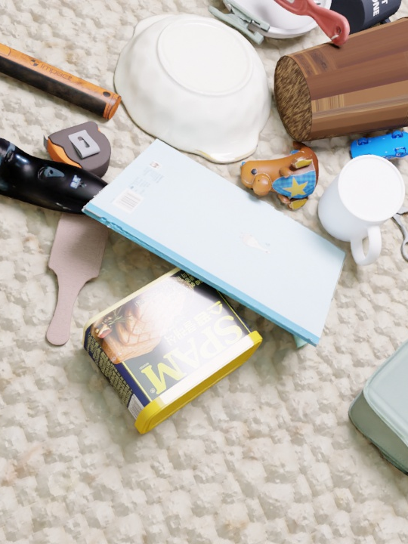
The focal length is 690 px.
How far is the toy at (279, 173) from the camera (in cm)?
80.2
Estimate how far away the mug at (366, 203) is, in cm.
76.7
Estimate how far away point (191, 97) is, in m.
0.773
